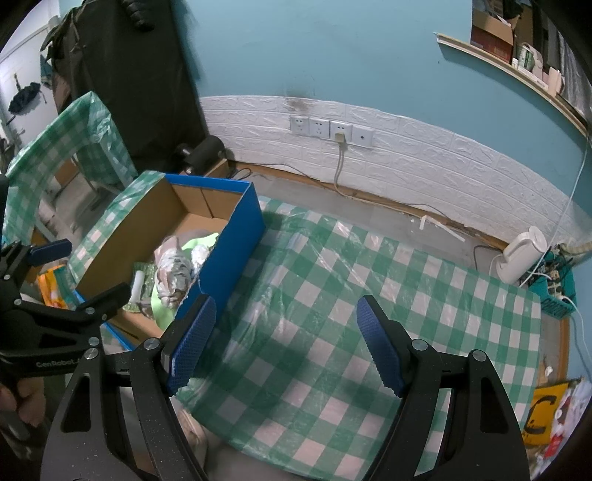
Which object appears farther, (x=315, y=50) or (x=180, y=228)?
(x=315, y=50)

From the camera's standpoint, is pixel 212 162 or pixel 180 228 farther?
pixel 212 162

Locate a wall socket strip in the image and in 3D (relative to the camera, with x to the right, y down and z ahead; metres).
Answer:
(329,129), at (0.164, -0.422, 0.796)

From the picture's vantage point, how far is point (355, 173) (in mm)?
902

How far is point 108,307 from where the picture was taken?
116 millimetres

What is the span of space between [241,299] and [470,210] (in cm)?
93.1

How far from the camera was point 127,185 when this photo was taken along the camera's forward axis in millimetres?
671

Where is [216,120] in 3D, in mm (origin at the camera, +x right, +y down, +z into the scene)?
(-353, -599, 1001)

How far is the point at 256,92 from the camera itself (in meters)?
0.79

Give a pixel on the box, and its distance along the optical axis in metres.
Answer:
[236,236], 0.340 metres

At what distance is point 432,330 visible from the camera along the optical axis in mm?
293

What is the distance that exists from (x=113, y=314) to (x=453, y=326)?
0.44 metres

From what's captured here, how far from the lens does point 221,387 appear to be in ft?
0.85

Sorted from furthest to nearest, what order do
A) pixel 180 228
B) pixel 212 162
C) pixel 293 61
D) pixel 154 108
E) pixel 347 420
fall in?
pixel 212 162, pixel 154 108, pixel 293 61, pixel 180 228, pixel 347 420

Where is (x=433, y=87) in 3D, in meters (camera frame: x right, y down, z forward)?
(0.451, -0.469, 0.476)

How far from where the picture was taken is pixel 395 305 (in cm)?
32.6

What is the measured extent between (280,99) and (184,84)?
479 mm

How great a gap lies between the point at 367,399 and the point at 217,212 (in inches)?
17.15

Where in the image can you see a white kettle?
(522, 255)

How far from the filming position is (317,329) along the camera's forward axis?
316mm
